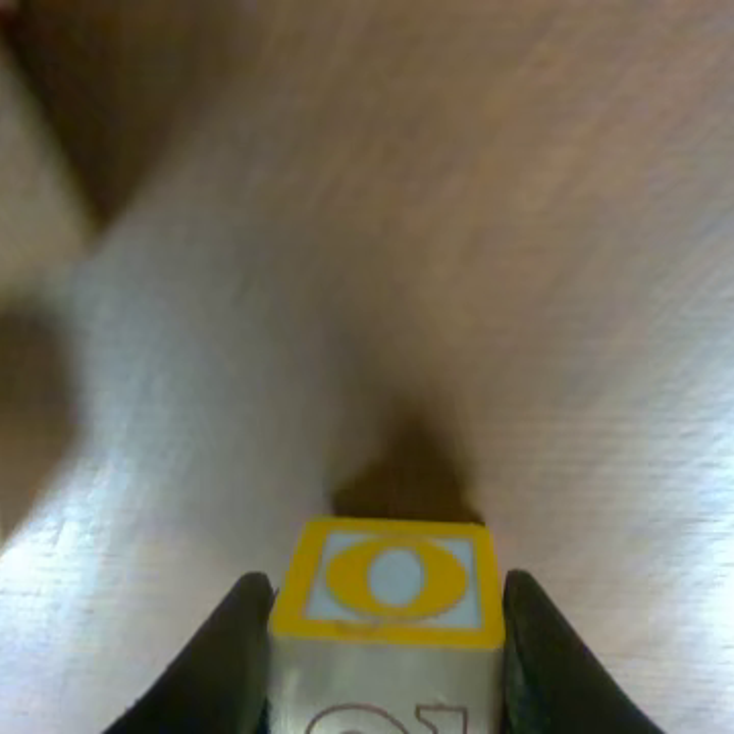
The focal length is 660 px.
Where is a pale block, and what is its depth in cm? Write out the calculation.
Pixel: (384, 620)
Edges: (270, 625), (502, 625)
Span in the image = 502 - 270 = 232 px
Real span ≈ 2.7 cm
Depth = focal length * real span / span in the image = 660 * 2.7 / 232 = 7.7 cm
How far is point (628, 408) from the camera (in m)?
0.093
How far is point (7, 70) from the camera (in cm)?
8.2
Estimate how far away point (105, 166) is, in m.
0.089
